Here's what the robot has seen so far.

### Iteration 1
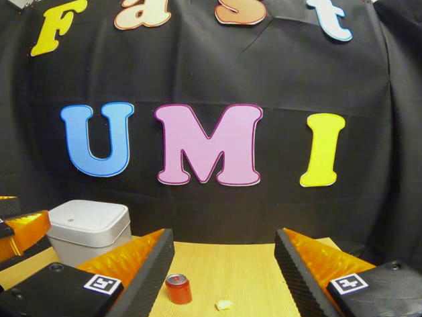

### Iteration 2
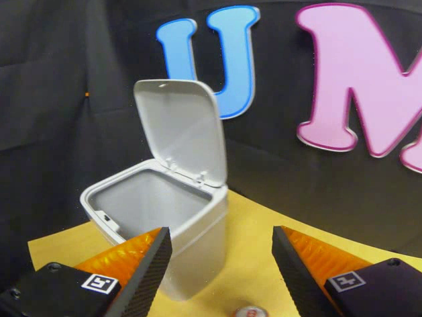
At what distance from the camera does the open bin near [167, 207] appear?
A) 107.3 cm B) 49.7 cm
B)
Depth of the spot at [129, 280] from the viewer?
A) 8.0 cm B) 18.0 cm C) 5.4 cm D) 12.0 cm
A)
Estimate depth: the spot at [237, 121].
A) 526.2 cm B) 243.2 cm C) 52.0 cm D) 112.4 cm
C)
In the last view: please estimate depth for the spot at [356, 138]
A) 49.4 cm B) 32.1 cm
B)
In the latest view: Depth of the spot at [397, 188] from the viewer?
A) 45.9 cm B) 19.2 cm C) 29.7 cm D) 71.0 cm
C)
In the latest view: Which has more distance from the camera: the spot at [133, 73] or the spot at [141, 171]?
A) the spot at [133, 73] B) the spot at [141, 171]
A)
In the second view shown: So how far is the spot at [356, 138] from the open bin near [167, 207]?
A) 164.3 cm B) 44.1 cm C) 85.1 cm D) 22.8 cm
B)
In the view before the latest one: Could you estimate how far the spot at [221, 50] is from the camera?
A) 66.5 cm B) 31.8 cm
A)
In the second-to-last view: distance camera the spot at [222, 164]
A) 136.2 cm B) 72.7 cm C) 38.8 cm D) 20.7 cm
B)
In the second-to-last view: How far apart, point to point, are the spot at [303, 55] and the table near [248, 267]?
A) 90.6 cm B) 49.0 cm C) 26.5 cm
A)
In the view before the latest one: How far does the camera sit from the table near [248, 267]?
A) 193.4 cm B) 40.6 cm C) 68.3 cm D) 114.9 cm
C)
